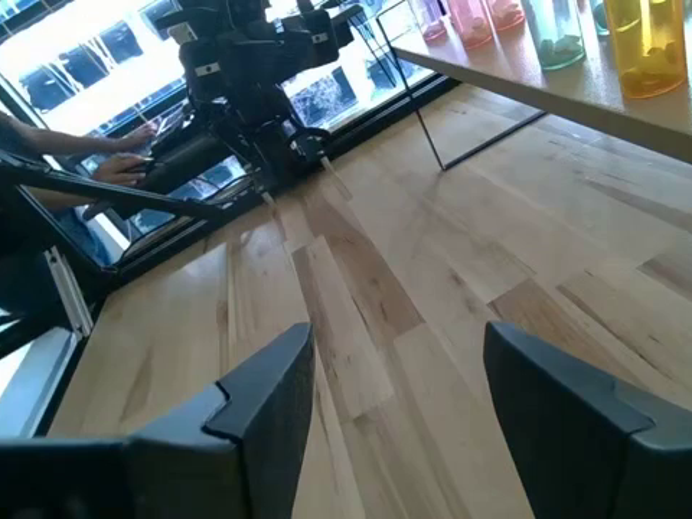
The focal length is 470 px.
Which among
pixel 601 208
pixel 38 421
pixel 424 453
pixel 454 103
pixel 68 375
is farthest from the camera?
pixel 454 103

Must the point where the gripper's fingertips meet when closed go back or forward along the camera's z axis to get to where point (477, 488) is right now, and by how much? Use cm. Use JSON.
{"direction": "forward", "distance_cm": 13.2}

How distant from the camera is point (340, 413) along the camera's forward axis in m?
0.33

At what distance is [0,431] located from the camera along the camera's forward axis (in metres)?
0.56

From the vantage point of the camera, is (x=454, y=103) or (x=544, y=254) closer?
(x=544, y=254)

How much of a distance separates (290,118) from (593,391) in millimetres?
696

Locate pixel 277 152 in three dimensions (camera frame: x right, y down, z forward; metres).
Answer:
(-0.103, -0.162, 0.711)

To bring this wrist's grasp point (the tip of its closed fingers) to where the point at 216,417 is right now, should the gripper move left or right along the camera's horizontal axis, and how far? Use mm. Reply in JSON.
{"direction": "left", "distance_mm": 32}

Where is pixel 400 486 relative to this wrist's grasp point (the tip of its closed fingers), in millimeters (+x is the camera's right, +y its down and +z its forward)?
(16, 110, 154)

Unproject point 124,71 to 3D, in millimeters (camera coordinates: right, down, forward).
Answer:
(-1488, -1267, 3180)

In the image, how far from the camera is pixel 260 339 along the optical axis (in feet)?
1.46

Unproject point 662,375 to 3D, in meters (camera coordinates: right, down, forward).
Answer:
(0.167, 0.061, 0.238)

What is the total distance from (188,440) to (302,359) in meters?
0.03

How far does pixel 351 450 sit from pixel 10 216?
62.6 centimetres

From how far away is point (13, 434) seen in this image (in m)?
0.54

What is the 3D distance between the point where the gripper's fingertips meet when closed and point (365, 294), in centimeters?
30.9

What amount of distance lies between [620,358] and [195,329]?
0.42 m

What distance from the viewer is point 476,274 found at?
367mm

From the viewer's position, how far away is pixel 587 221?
35.3cm

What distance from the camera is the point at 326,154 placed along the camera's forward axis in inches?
28.97

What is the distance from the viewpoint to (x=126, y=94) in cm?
324.6

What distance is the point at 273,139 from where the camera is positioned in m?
0.71

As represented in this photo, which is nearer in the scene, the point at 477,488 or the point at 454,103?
the point at 477,488

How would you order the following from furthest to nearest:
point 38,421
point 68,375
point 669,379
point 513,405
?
point 68,375 → point 38,421 → point 669,379 → point 513,405

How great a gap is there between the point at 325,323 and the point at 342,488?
0.16m

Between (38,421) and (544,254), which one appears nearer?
(544,254)

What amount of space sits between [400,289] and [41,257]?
623 millimetres
